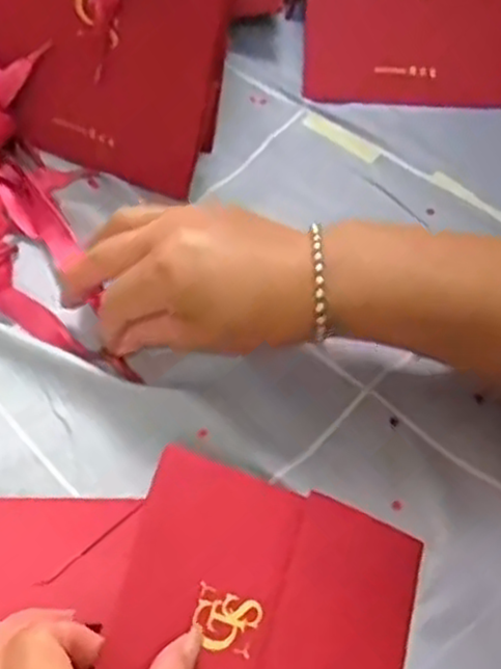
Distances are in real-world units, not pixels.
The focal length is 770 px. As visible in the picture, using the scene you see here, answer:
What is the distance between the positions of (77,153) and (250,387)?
198 mm

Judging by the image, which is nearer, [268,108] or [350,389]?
[350,389]

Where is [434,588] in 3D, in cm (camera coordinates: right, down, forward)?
(9.0, 12.4, 36.5)

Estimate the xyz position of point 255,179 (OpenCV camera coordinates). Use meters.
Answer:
(0.003, -0.096, 0.508)

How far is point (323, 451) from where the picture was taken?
0.402m

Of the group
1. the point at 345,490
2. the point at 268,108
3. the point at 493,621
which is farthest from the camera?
the point at 268,108

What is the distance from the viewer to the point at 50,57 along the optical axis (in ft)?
1.578

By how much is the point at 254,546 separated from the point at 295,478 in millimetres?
56

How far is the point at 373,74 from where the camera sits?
0.557 meters

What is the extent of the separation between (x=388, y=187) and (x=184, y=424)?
0.704 feet

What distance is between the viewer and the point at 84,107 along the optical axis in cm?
49.2

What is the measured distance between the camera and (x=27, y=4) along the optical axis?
1.536ft

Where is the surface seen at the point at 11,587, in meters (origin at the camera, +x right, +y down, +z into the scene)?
(-0.107, 0.112, 0.330)

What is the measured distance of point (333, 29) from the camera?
0.559 metres

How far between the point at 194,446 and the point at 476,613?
0.163 metres

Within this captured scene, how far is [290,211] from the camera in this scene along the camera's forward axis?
0.500m

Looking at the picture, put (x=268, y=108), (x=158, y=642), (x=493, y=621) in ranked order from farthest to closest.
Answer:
(x=268, y=108) > (x=493, y=621) > (x=158, y=642)

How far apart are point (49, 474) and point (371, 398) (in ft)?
0.577

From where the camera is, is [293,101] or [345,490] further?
[293,101]

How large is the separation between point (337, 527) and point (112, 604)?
11.1 centimetres

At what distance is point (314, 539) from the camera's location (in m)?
0.354

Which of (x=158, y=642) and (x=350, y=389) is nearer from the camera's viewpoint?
(x=158, y=642)

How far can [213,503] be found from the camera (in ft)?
1.165
